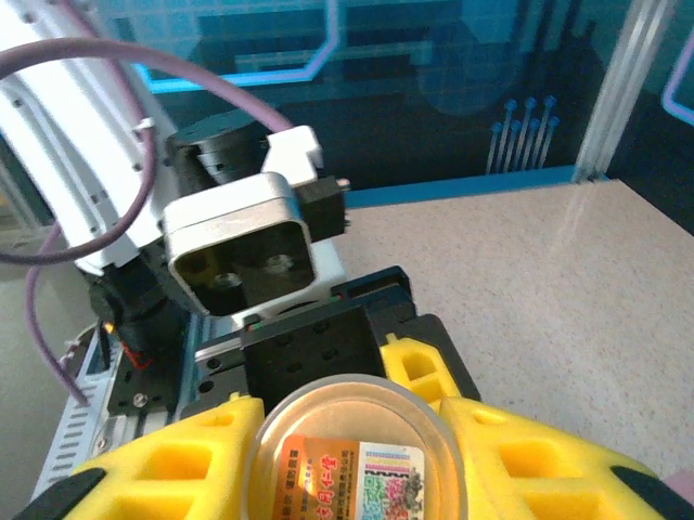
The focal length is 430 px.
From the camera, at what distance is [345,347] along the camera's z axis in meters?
0.18

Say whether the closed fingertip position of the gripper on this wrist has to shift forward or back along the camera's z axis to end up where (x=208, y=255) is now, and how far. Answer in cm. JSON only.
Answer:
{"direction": "forward", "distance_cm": 3.2}

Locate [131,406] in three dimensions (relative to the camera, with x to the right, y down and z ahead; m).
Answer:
(-0.225, 0.148, 0.438)

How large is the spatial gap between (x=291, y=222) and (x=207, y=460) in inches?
2.91

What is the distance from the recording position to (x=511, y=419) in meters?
0.08

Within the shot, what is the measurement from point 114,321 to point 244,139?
313 mm

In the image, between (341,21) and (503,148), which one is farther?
(503,148)

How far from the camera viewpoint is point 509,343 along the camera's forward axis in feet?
1.65

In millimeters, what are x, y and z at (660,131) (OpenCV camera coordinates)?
(513, -218, 690)

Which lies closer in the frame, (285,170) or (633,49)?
(285,170)

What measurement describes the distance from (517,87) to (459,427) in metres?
0.77

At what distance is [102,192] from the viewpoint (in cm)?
36.2

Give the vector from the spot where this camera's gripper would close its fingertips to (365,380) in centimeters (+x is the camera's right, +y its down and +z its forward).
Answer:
(0.2, -1.3, -1.5)

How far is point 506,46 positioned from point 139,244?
64.2 cm

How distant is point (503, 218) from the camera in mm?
698

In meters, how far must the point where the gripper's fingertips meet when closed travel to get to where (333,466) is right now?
0.02

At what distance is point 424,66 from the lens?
667mm

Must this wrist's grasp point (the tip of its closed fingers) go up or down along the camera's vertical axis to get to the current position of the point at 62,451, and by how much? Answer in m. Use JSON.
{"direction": "down", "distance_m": 0.150}

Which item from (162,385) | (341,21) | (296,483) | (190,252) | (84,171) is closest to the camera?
(296,483)

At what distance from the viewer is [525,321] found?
1.739ft

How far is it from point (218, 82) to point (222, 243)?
0.284 feet

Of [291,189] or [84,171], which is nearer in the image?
[291,189]

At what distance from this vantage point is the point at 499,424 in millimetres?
76

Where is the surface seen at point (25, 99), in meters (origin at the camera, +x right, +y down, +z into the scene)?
(-0.235, -0.120, 0.305)

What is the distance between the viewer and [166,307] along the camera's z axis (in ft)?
1.51

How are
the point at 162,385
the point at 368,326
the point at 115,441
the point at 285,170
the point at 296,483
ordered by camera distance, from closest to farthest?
1. the point at 296,483
2. the point at 285,170
3. the point at 368,326
4. the point at 115,441
5. the point at 162,385

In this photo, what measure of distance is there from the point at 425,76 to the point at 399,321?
24.21 inches
